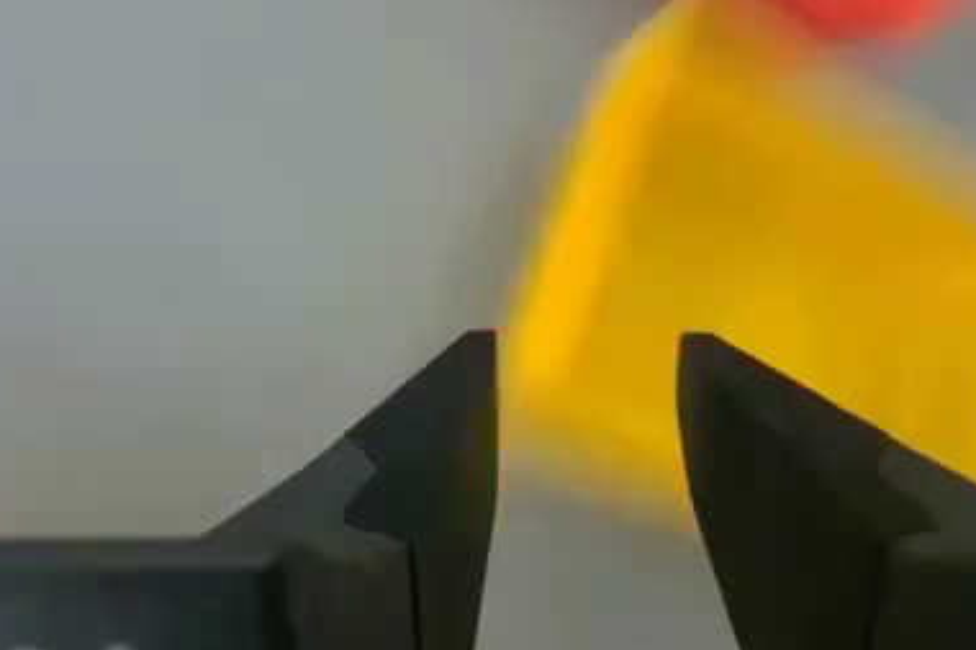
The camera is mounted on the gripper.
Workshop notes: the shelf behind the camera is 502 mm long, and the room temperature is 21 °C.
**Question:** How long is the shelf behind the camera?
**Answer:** 502 mm

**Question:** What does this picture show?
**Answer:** Two dark gripper fingers are in front of a blurry yellow object, with a bit of something red at the top and a plain grey surface behind.

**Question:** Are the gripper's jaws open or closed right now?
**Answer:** They are open.

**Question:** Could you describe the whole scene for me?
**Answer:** A pair of black gripper fingers reaches up from the bottom of the view. Beyond them, a blurry yellow object with a brighter left edge fills much of the right side, and part of something red shows at the top. The rest is a smooth grey surface.

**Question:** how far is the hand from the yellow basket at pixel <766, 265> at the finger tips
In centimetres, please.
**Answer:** Approx. 18.0 cm

